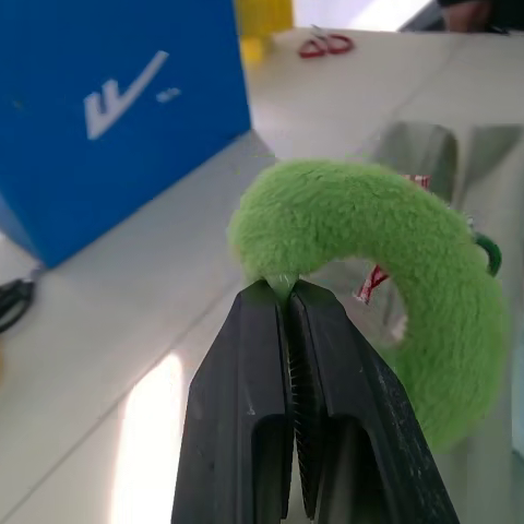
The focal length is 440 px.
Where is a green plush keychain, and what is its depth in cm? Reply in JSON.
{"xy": [404, 262], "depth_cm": 9.0}
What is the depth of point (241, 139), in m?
0.56
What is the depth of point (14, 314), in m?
0.40
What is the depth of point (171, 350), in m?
0.33
